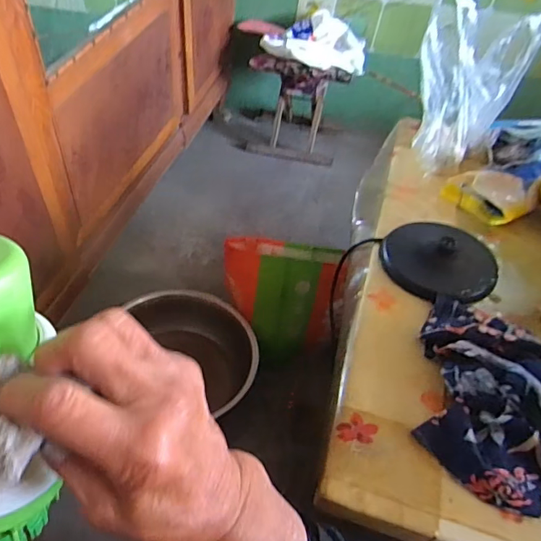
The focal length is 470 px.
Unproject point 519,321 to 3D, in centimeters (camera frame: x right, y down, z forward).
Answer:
(31.2, 7.5, 66.6)

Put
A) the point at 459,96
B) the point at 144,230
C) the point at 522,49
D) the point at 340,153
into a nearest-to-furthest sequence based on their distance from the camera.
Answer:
the point at 522,49 → the point at 459,96 → the point at 144,230 → the point at 340,153

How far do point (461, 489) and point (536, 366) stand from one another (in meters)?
0.17

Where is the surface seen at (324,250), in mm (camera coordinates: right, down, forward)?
(110, -35, 1114)

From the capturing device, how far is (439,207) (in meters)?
0.84

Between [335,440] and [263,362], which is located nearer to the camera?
[335,440]

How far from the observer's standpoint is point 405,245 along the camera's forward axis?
72.1 centimetres

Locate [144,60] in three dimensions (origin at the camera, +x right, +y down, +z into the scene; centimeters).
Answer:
(-31.6, -49.9, 118.6)

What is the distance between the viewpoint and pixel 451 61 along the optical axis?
82.2 centimetres

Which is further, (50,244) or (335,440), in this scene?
(50,244)

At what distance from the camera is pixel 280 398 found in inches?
41.61

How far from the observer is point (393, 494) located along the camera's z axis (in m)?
0.47

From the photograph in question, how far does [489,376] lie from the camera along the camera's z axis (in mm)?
541

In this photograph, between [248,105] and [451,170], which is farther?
[248,105]

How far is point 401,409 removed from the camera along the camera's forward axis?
54.5 centimetres

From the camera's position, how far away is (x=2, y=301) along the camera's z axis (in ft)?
0.76

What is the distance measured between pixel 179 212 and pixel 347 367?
42.64 inches

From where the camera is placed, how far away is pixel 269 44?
63.27 inches

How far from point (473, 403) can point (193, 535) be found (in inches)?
15.61

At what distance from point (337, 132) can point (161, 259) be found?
0.85 meters

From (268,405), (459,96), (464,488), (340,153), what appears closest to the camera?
(464,488)

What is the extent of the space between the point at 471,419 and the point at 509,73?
507 millimetres

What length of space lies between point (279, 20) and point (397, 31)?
0.38 metres
